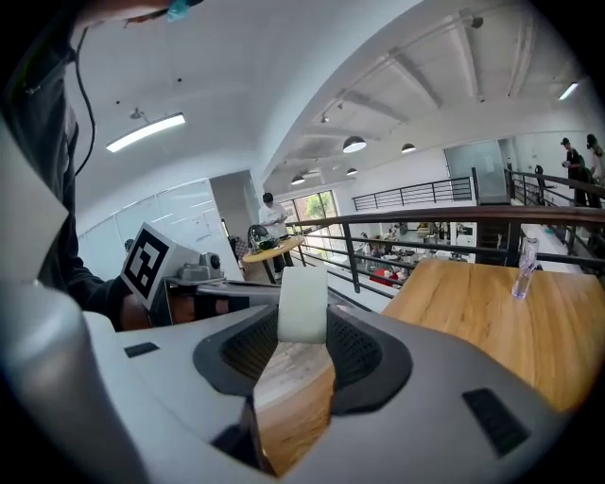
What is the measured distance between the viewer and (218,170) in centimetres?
244.6

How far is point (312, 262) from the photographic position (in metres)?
2.649

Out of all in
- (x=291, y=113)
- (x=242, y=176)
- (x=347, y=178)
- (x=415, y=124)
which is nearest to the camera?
(x=291, y=113)

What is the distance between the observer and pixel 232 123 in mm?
2347

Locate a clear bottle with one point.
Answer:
(523, 254)

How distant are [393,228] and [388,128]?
511.5cm

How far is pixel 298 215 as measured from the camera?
6632mm

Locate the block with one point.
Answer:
(303, 303)

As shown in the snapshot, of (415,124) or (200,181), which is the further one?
(415,124)

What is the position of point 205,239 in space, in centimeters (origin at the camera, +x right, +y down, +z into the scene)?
(-187.9, 2.3, 246.1)

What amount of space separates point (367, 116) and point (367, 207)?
4624 mm

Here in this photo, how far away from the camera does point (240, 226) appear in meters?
4.817

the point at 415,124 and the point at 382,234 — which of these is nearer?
the point at 415,124

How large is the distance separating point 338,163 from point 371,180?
6.319 feet

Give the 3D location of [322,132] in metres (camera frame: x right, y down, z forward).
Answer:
(0.614, -3.246, 3.793)

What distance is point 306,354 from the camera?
1.053 metres

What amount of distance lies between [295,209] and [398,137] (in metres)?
5.409

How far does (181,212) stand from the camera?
2.205 m

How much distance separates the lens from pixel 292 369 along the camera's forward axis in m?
0.934
